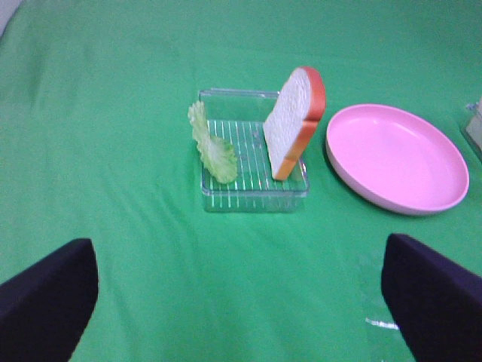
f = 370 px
Question: Does the direction the gripper faces take it within 0.046 m of the lettuce at (218, 156)? (yes/no)
Answer: no

Question: How far must the end effector move forward until its tips are level with the lettuce at (218, 156), in metres?
Answer: Around 0.385 m forward.

